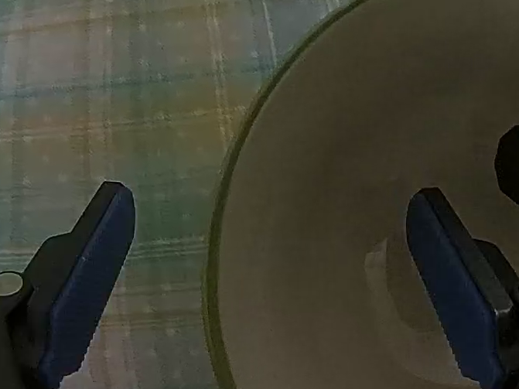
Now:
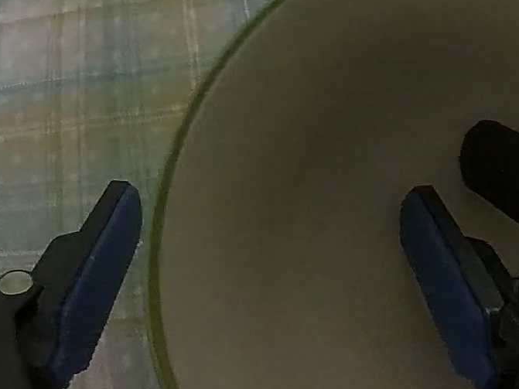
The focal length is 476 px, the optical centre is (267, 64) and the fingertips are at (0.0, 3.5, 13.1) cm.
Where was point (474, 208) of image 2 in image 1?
[487, 211]
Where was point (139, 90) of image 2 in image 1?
[164, 95]
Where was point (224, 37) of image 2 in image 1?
[246, 46]
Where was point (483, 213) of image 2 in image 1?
[490, 215]
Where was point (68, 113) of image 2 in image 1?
[96, 116]
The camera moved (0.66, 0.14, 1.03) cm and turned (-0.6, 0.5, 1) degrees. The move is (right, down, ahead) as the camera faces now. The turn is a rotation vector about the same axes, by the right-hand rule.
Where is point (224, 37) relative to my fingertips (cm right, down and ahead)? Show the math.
Match in image 1: (246, 46)
Lens distortion: small
Corrected for the turn = (246, 46) rotated by (0.6, -0.5, -1) degrees = (241, 41)
Disparity in x = 241 - 224 = 17 px
Pixels from centre = 241 - 267 = -26 px
Depth = (focal length * move right - pixels from centre * move ahead) / disparity = (476 * 0.66 - (-26) * 1.03) / 17 = (314.16 - (-26.78)) / 17 = 340.94 / 17 = 20.1 cm
Right of the camera = (x - centre x) * depth / focal length = (224 - 267) * 20.1 / 476 = -1.8 cm
Down from the camera = (y - centre y) * depth / focal length = (37 - 64) * 20.1 / 476 = -1.1 cm
Offset = (right, down, depth) - fingertips = (-1.8, -1.1, 20.1) - (0.0, 3.5, 13.1) = (-1.8, -4.6, 7.0) cm
Between the fingers? no
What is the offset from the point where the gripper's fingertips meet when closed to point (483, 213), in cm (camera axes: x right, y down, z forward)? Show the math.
Match in image 1: (490, 215)
Lens distortion: too large to triangulate
Depth: about 12.0 cm
Right of the camera: about 6.1 cm
Down from the camera: about 4.2 cm
Offset = (right, down, depth) - fingertips = (6.1, 4.2, 12.0) - (0.0, 3.5, 13.1) = (6.1, 0.7, -1.1) cm
Between the fingers? no
